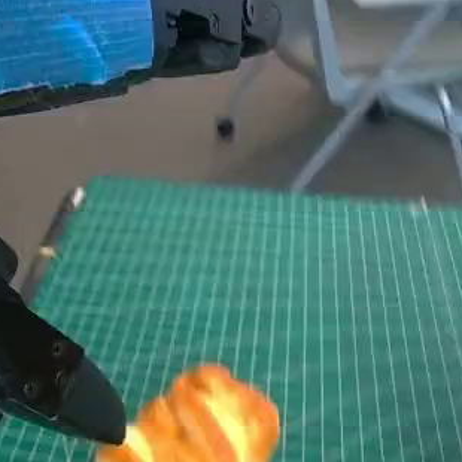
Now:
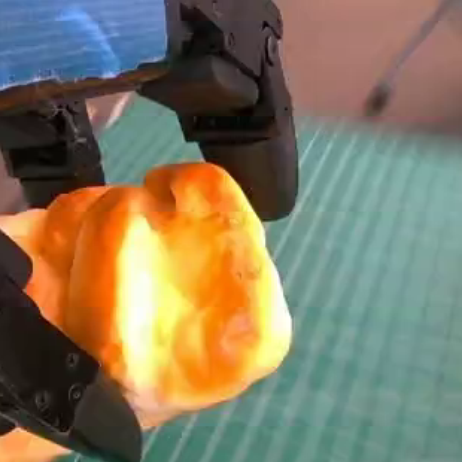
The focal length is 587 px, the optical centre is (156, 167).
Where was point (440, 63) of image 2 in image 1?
[270, 91]
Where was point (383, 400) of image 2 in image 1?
[324, 369]
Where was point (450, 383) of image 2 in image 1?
[358, 351]
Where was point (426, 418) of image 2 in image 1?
[350, 374]
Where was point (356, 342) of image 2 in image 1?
[300, 338]
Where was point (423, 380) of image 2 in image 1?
[343, 353]
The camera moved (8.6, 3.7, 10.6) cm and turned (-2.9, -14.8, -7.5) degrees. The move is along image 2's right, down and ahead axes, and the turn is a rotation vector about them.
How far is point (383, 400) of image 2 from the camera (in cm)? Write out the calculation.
Same point in image 1: (324, 369)
Lens distortion: small
Without the rotation = (324, 369) rotated by (2.9, 14.8, 7.5) degrees = (470, 389)
Shift in x = 470 - 383 = 87 px
Pixels from centre = 470 - 156 = 314 px
Depth = (focal length * move right - pixels from centre * move ahead) / shift = (587 * 8.6 - 314 * 10.6) / 87 = (5048.2 - 3328.4) / 87 = 1719.8 / 87 = 19.8 cm
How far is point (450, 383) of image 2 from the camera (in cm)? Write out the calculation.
Same point in image 1: (358, 351)
Lens distortion: small
Without the rotation = (358, 351) rotated by (2.9, 14.8, 7.5) degrees = (514, 378)
Shift in x = 514 - 450 = 64 px
Pixels from centre = 514 - 156 = 358 px
Depth = (focal length * move right - pixels from centre * move ahead) / shift = (587 * 8.6 - 358 * 10.6) / 64 = (5048.2 - 3794.8) / 64 = 1253.4 / 64 = 19.6 cm
